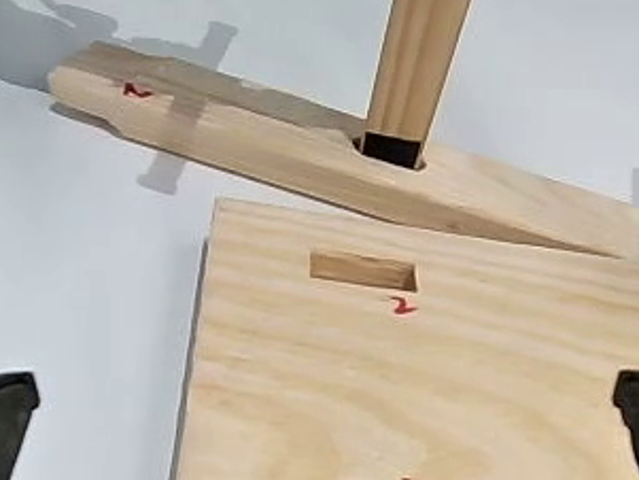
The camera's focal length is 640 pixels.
For point x=457, y=238 versus point x=58, y=3, closer to the camera is point x=457, y=238.
Point x=39, y=122 has a depth from the camera of 10 inches.
The image puts point x=387, y=387 at a depth of 7 inches.
The camera sees point x=268, y=432 at a depth of 6 inches.
